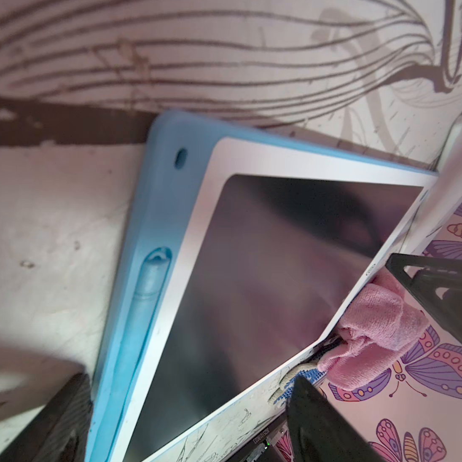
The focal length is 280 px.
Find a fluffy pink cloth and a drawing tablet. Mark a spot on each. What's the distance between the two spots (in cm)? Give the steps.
Fluffy pink cloth: at (382, 326), depth ≈ 30.7 cm
Drawing tablet: at (264, 226), depth ≈ 10.3 cm
Offset in the image plane ≈ 20.7 cm
Depth offset = 30.7 − 10.3 = 20.4 cm
Straight-line distance = √(offset in the image plane² + depth offset²) = √(20.7² + 20.4²) = 29.1 cm
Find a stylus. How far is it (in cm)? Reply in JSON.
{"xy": [157, 261], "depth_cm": 7.8}
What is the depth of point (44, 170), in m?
0.052
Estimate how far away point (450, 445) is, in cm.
50.4
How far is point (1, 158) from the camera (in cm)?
4.7
